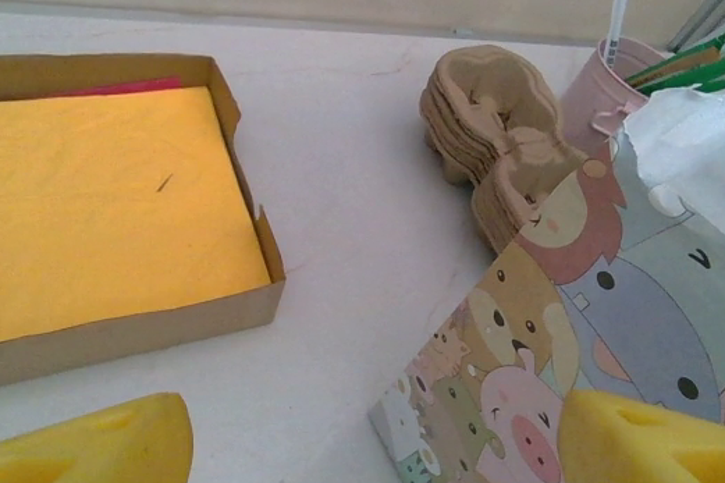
**Question:** Which lies nearer to the arm's fingertips, the cardboard box at column 28, row 77 or the cartoon-printed paper bag at column 619, row 293?
**Answer:** The cartoon-printed paper bag.

